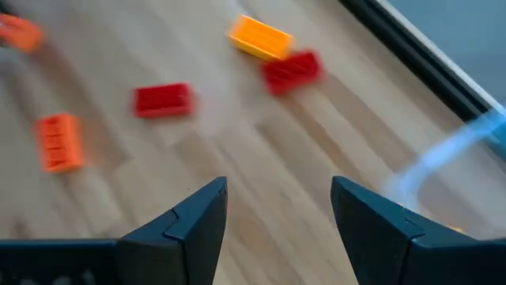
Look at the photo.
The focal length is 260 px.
(1) Would sliding the yellow block near (262, 40) a little leftward in the image bring it nearer to the small orange block near (58, 137)?
Solution: yes
(2) In the picture, if the small orange block near (58, 137) slid a little to the right, would the sideways gap between the small orange block near (58, 137) and the red block near (294, 71) widen?
Solution: no
(3) Calling sorted(objects, key=lambda o: o.y) on pixel coordinates with y pointing down, which is first, the small orange block near (58, 137) or the yellow block near (262, 40)?
Solution: the yellow block
